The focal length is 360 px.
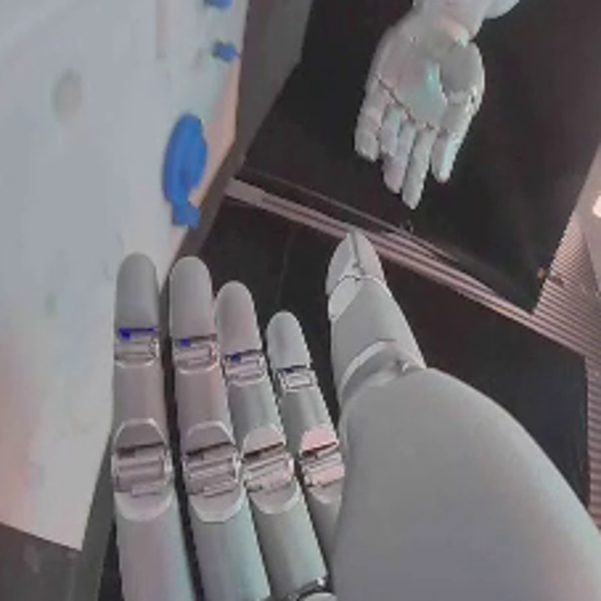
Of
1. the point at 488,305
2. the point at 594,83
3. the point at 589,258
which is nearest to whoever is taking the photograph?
the point at 594,83

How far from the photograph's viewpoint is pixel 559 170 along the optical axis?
0.91 metres

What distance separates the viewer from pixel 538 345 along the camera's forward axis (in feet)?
3.40

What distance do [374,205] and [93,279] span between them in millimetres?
992

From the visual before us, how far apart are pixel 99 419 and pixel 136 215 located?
11.8 centimetres

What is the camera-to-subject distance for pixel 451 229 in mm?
1100

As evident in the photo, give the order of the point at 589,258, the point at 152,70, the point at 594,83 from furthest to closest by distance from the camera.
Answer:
the point at 589,258 > the point at 594,83 > the point at 152,70

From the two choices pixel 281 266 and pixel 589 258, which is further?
pixel 589 258

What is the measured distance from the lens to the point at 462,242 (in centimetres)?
111.4

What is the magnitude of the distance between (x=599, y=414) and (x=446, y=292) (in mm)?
774

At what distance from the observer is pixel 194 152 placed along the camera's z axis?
0.29m

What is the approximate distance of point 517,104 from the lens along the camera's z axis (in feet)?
2.81

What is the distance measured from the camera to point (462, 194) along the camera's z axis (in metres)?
1.03

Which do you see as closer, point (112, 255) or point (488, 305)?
point (112, 255)

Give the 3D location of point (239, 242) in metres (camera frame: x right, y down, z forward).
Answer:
(-0.173, -0.132, 1.027)

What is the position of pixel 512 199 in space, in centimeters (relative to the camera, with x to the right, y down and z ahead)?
(65.5, -28.2, 99.9)

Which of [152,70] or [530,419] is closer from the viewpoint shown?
[152,70]

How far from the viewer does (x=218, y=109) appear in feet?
1.20

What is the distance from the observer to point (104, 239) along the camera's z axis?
8.33 inches

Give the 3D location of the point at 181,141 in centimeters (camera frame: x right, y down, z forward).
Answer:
(-9.5, -9.8, 27.1)

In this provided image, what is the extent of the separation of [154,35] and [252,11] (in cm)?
20.4

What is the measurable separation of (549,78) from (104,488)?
117.3 cm

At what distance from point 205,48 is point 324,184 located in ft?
2.78
